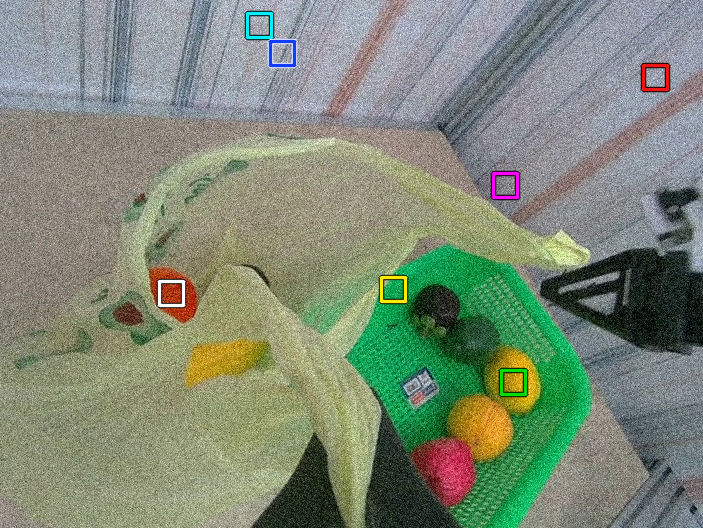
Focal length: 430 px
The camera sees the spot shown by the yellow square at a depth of 511 mm.
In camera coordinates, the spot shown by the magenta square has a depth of 858 mm.
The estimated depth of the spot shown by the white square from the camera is 378 mm.
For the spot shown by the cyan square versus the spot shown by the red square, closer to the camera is the spot shown by the cyan square.
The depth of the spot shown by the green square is 546 mm.
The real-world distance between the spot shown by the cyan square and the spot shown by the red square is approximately 588 mm.
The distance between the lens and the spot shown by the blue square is 605 mm.
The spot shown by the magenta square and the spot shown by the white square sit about 699 mm from each other.
